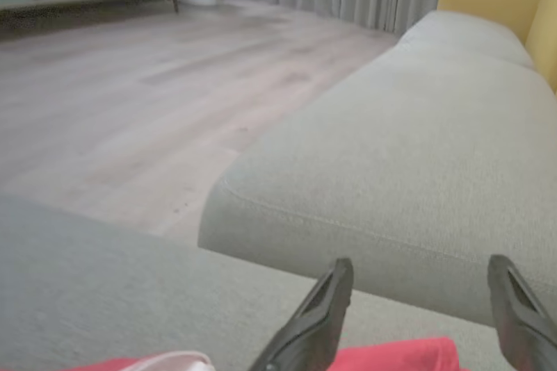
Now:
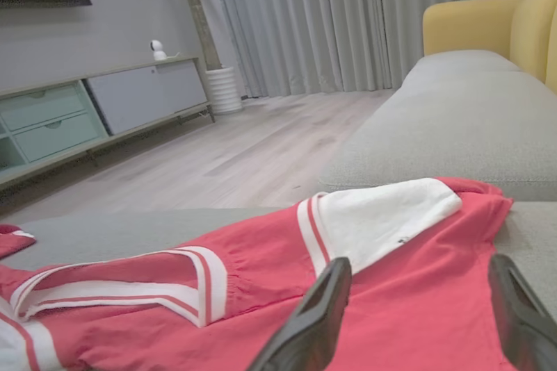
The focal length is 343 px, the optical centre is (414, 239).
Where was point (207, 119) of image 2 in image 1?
[169, 7]
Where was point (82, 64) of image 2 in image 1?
out of view
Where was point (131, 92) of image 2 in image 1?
out of view
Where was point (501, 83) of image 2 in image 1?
[510, 83]
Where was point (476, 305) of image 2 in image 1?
out of view
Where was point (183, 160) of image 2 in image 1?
[119, 52]
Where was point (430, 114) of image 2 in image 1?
[411, 111]
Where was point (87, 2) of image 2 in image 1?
out of view
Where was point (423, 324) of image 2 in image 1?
out of view
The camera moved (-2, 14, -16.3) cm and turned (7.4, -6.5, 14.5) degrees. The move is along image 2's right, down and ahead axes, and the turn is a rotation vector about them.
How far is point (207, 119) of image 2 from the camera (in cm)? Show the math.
In image 1: (169, 7)
Lens distortion: too large to triangulate
Estimated depth ≈ 290.0 cm
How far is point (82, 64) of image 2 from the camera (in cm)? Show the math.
In image 1: out of view, so can't triangulate
Estimated depth ≈ 204.1 cm
